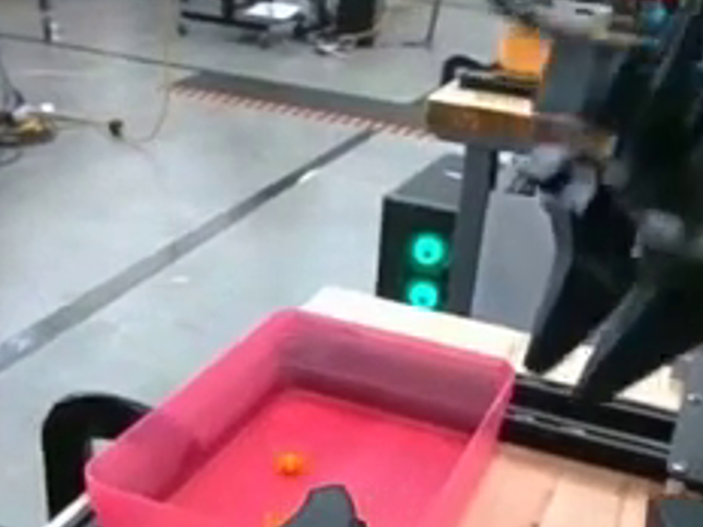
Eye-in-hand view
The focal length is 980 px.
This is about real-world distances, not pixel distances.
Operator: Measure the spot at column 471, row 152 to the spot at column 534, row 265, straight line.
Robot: Roughly 25cm
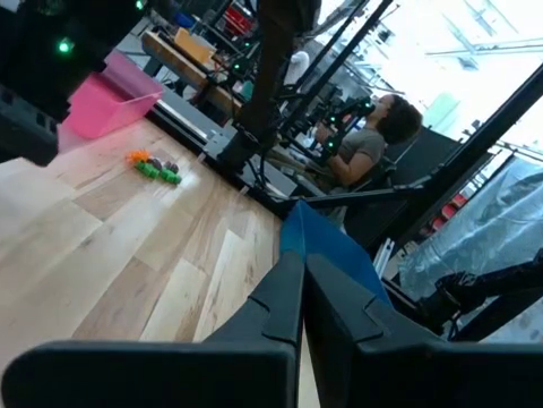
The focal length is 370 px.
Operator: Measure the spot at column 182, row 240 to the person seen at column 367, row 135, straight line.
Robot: Roughly 170cm
